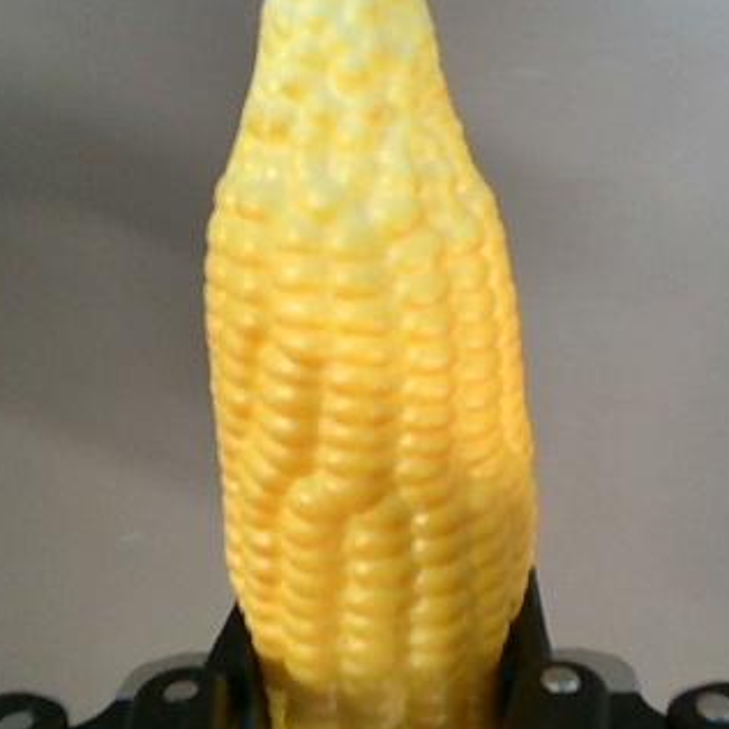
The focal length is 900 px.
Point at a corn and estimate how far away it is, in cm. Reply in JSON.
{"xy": [363, 319], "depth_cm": 10.5}
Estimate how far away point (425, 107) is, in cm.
11.0
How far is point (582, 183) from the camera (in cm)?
26.8
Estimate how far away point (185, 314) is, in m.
0.31
